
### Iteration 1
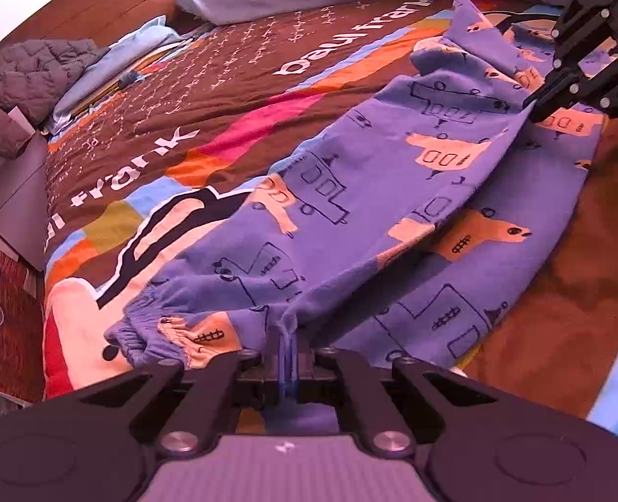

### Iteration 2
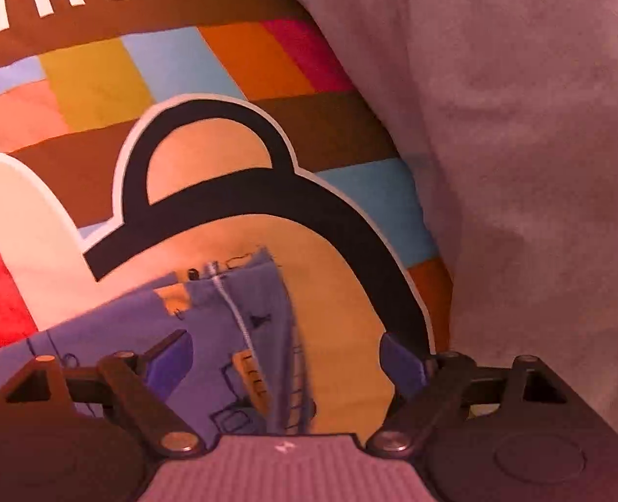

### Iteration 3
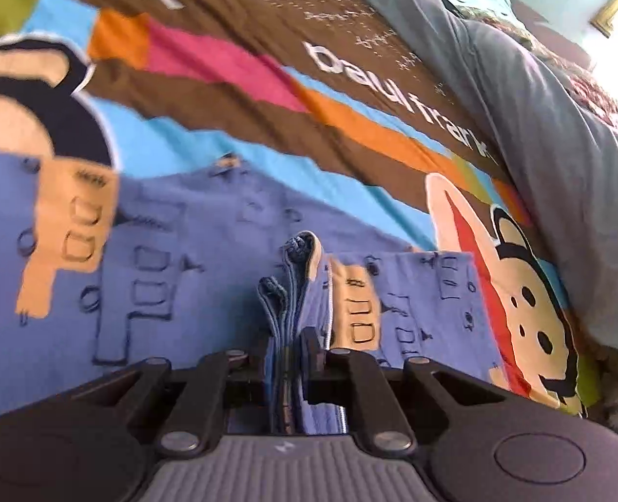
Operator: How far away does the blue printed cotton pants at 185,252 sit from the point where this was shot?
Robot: 6.5 inches
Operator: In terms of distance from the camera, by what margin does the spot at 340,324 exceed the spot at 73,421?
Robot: 5.3 inches
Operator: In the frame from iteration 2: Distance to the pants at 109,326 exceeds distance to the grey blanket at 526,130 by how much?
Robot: 1.7 inches
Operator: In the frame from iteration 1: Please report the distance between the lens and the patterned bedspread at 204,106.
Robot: 21.8 inches
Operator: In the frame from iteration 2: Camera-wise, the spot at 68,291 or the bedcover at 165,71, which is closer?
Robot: the spot at 68,291
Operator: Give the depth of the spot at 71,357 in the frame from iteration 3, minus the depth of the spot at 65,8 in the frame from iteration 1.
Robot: -39.4 inches
